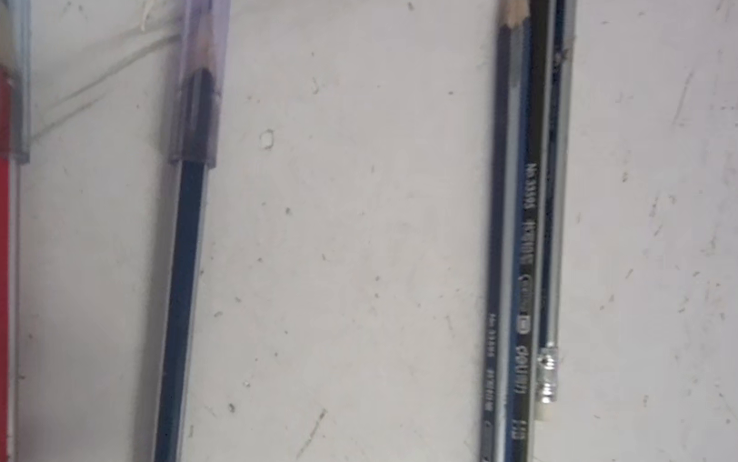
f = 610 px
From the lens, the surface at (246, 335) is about 0.14 m away.
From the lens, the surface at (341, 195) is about 0.16 m away.
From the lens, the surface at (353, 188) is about 0.16 m away.
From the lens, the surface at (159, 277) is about 0.13 m away.
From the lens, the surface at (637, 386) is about 0.22 m away.
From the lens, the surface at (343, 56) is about 0.16 m away.
